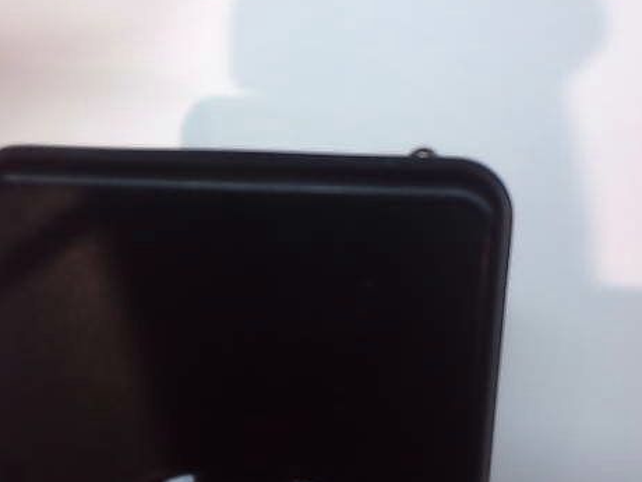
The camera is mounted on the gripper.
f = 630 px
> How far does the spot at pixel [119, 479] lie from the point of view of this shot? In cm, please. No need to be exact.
8 cm.
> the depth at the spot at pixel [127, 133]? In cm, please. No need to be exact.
16 cm.
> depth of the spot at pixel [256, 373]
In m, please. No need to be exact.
0.08 m.
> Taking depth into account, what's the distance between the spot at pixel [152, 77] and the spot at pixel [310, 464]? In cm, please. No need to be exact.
11 cm.
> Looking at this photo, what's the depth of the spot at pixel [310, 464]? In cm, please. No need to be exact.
8 cm.
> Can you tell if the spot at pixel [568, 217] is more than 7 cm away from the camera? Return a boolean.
True
